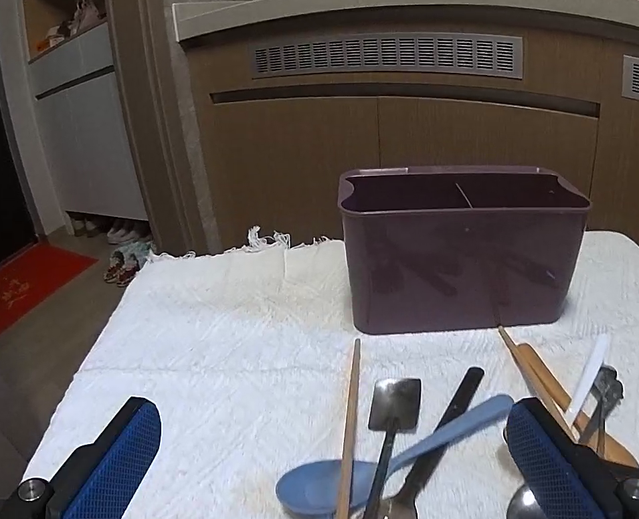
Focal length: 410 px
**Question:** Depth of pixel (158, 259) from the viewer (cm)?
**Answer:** about 46.2 cm

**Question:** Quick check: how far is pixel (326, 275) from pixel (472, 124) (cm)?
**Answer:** about 51.8 cm

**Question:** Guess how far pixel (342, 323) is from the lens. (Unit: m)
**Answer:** about 0.335 m

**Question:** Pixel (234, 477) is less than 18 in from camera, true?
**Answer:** yep

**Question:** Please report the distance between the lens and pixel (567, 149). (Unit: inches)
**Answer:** about 25.8 in

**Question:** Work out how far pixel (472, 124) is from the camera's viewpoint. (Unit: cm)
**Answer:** about 73.0 cm

